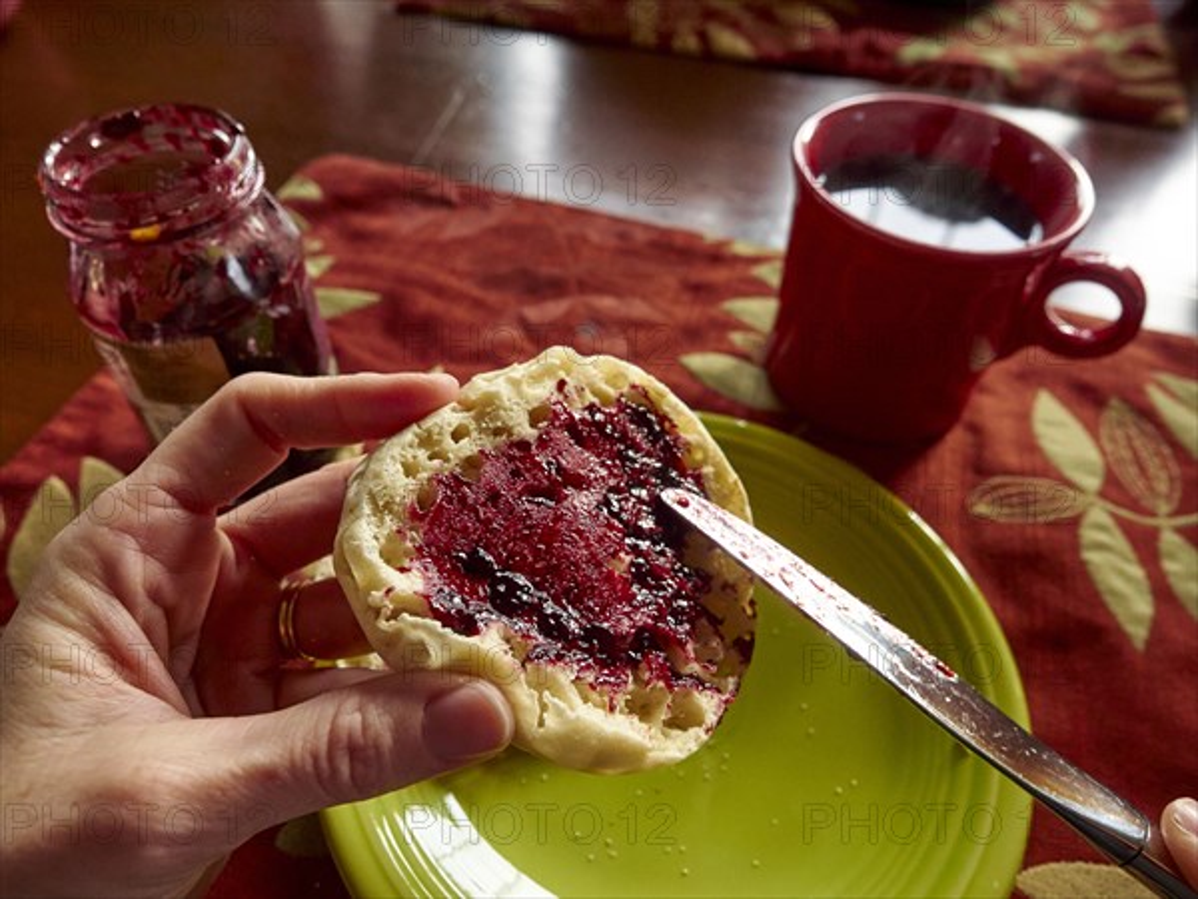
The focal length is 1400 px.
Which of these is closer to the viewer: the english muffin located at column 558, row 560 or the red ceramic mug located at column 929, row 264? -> english muffin
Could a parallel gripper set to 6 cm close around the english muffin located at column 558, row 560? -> No
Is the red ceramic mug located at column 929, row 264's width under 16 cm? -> Yes
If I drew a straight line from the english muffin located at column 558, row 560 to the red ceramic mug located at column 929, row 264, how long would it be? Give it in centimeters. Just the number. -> 13
